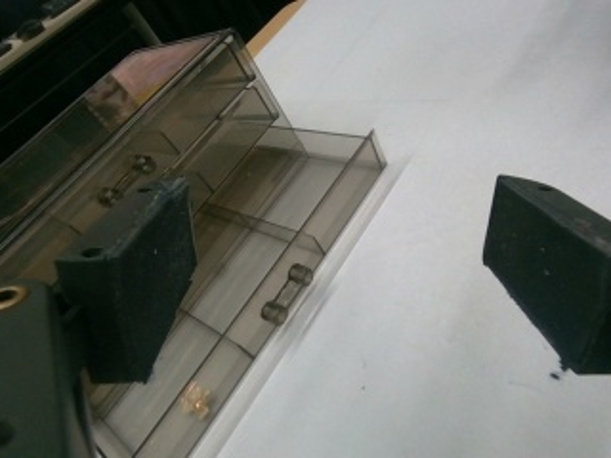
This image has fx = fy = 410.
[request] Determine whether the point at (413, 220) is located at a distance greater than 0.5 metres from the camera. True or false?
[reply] false
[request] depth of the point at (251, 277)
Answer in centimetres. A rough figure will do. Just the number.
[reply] 26
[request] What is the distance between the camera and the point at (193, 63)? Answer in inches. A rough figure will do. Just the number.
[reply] 10
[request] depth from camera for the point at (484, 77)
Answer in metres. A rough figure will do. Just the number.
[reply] 0.29
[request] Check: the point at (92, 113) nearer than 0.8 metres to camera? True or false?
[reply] true
